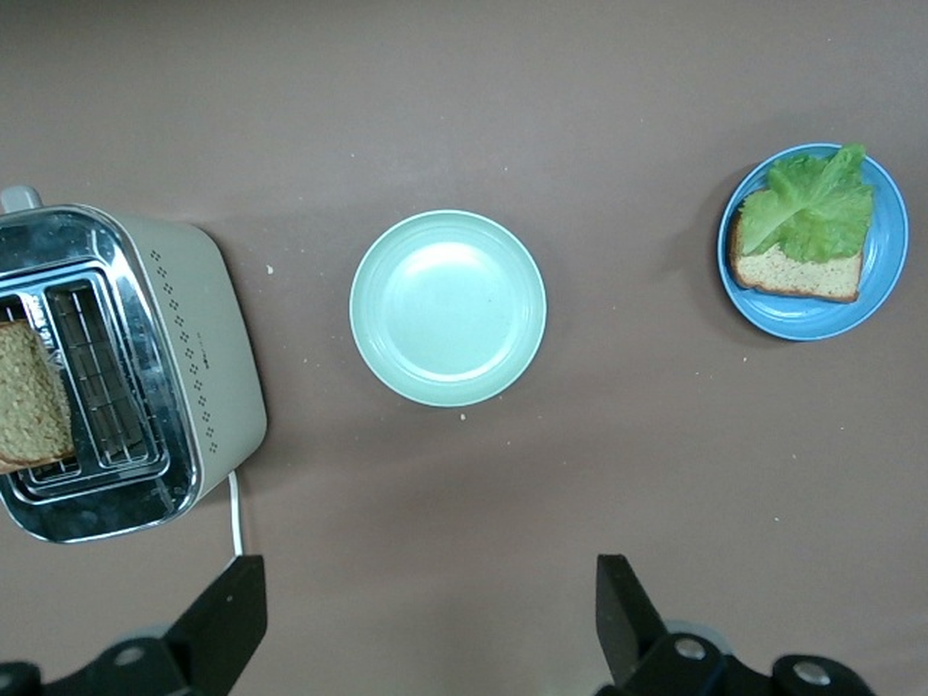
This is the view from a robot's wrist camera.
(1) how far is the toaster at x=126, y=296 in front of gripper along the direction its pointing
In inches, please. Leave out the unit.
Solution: 9.7
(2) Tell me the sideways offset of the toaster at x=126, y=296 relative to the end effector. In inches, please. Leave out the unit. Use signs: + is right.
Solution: -9.4
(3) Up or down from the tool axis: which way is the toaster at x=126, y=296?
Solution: up
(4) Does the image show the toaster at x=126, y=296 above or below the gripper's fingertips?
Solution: above
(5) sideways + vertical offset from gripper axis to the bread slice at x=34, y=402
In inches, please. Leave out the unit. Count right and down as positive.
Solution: -12.2, -0.2
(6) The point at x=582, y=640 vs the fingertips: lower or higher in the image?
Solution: lower
